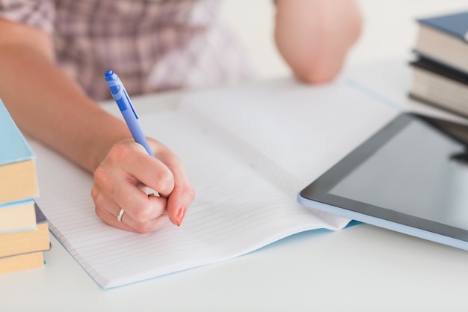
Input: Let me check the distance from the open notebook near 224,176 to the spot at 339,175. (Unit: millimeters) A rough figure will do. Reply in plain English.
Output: A string stretched from the open notebook near 224,176 to the spot at 339,175 would measure 122 mm.
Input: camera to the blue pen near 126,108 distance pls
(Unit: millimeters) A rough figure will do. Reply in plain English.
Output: The blue pen near 126,108 is at a depth of 966 mm.
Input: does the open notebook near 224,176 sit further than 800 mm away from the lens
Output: Yep
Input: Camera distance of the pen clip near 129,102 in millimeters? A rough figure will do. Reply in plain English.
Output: The distance from the camera to the pen clip near 129,102 is 970 mm.
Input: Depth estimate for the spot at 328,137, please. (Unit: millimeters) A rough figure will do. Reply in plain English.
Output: From the lens, the spot at 328,137 is about 1186 mm away.
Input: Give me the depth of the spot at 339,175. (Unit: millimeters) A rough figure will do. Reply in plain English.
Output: The depth of the spot at 339,175 is 1062 mm.
